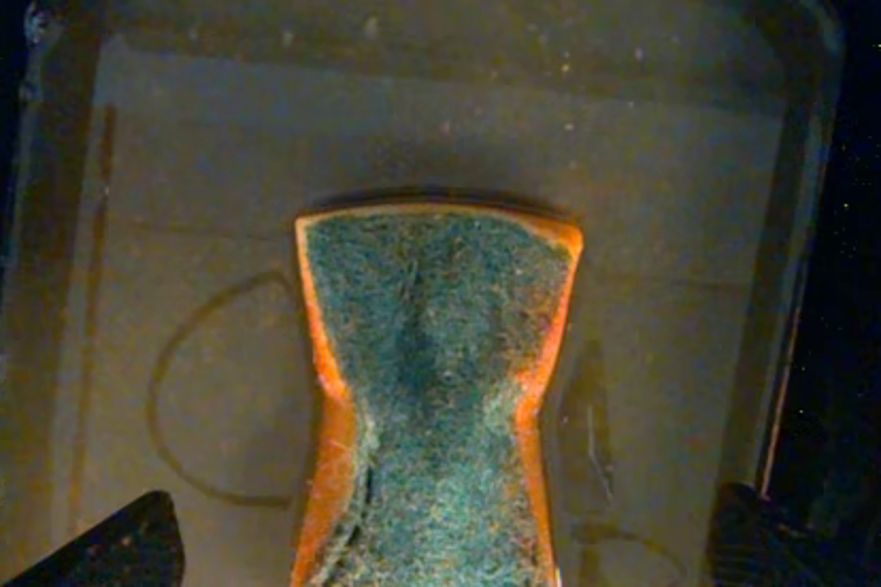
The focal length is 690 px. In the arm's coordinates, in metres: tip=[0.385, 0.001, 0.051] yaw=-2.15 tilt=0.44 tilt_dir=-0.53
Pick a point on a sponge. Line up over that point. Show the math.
Sponge: at (439, 428)
Spot straight below the gripper: (449, 466)
Error right in the image ≈ -0.002 m
Error up in the image ≈ 0.007 m
Image right, in the arm's axes = (cos(yaw), sin(yaw)) = (cos(-2.15), sin(-2.15)) = (-0.547, -0.837)
Image up, in the arm's axes = (-sin(yaw), cos(yaw)) = (0.837, -0.547)
Move = error right × image right + error up × image up = -0.002 × (-0.547, -0.837) + 0.007 × (0.837, -0.547) = (0.007, -0.002) m
New position = tip + move = (0.385, 0.001) + (0.007, -0.002) = (0.392, -0.001) m
Distance to move = √(0.007² + (-0.002)²) = 0.007 m
Already lined up (within 0.02 m)? 0.007 < 0.02, so yes
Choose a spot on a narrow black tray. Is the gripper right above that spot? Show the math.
Narrow black tray: at (194, 152)
Spot straight below the gripper: (449, 466)
Error right in the image ≈ -0.057 m
Error up in the image ≈ 0.062 m
Image right, in the arm's axes = (cos(yaw), sin(yaw)) = (cos(-2.15), sin(-2.15)) = (-0.547, -0.837)
Image up, in the arm's axes = (-sin(yaw), cos(yaw)) = (0.837, -0.547)
Move = error right × image right + error up × image up = -0.057 × (-0.547, -0.837) + 0.062 × (0.837, -0.547) = (0.083, 0.014) m
New position = tip + move = (0.385, 0.001) + (0.083, 0.014) = (0.468, 0.015) m
Distance to move = √(0.083² + 0.014²) = 0.084 m
Lined up (within 0.02 m)? 0.084 ≥ 0.02, so no
